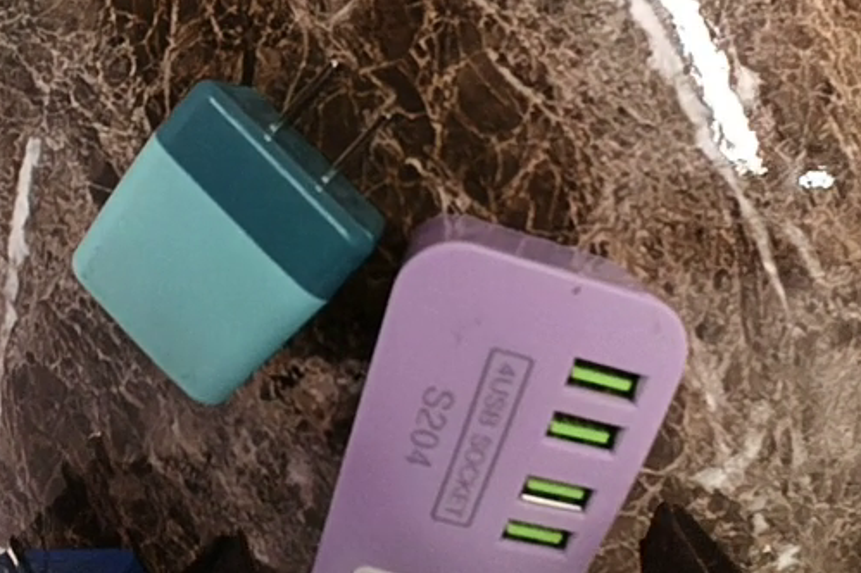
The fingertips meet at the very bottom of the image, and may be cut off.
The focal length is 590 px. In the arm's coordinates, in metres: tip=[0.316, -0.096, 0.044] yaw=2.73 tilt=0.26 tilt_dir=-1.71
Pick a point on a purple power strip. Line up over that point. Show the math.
Purple power strip: at (497, 308)
Going straight down, the gripper lands at: (423, 555)
Offset right in the image ≈ 0.012 m
Offset up in the image ≈ 0.046 m
Image right, in the arm's axes = (cos(yaw), sin(yaw)) = (cos(2.73), sin(2.73)) = (-0.916, 0.400)
Image up, in the arm's axes = (-sin(yaw), cos(yaw)) = (-0.400, -0.916)
Move = offset right · image right + offset up · image up = 0.012 · (-0.916, 0.400) + 0.046 · (-0.400, -0.916) = (-0.029, -0.037) m
New position = tip + move = (0.316, -0.096) + (-0.029, -0.037) = (0.287, -0.133) m
Distance to move = √((-0.029)² + (-0.037)²) = 0.047 m
Lined up already (within 0.02 m)? 0.047 ≥ 0.02, so no
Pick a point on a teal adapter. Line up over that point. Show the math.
Teal adapter: at (228, 232)
Going straight down, the gripper lands at: (423, 555)
Offset right in the image ≈ -0.030 m
Offset up in the image ≈ 0.057 m
Image right, in the arm's axes = (cos(yaw), sin(yaw)) = (cos(2.73), sin(2.73)) = (-0.916, 0.400)
Image up, in the arm's axes = (-sin(yaw), cos(yaw)) = (-0.400, -0.916)
Move = offset right · image right + offset up · image up = -0.030 · (-0.916, 0.400) + 0.057 · (-0.400, -0.916) = (0.005, -0.064) m
New position = tip + move = (0.316, -0.096) + (0.005, -0.064) = (0.321, -0.160) m
Distance to move = √(0.005² + (-0.064)²) = 0.064 m
Lined up already (within 0.02 m)? 0.064 ≥ 0.02, so no
